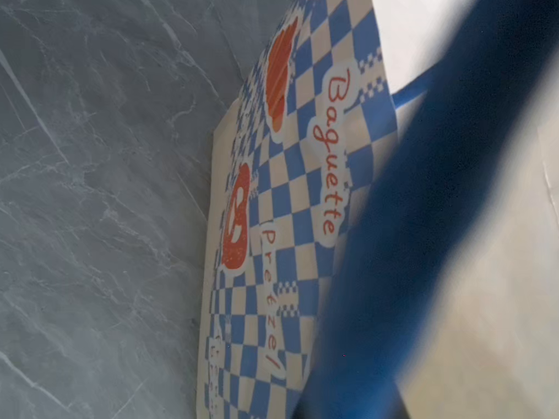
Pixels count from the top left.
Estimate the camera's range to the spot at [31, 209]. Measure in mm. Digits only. 315
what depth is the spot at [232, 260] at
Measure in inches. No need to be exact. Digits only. 8
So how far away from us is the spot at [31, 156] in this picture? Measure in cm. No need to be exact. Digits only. 32
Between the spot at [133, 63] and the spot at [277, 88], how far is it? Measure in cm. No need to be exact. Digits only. 25
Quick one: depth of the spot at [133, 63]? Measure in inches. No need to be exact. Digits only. 14
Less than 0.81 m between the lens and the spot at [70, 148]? Yes.
